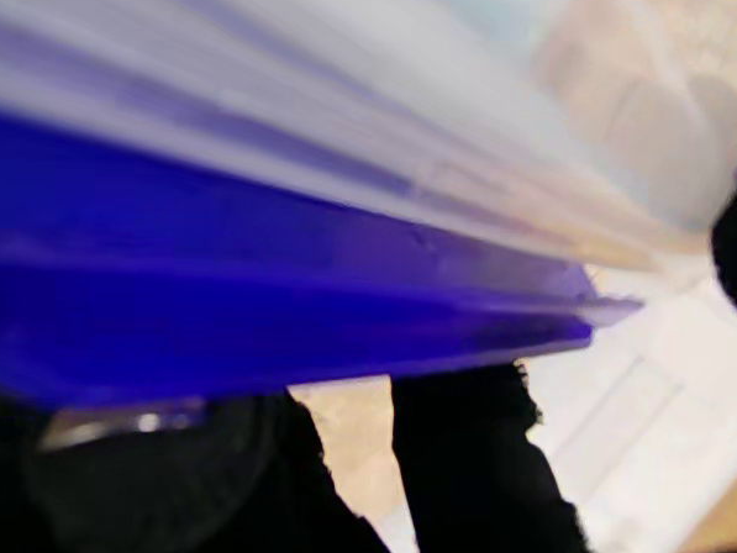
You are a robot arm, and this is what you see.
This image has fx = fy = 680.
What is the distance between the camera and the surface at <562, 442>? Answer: 40.8cm
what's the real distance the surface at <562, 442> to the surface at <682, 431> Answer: 6.5cm
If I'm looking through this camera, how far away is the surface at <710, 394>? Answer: 39.4cm
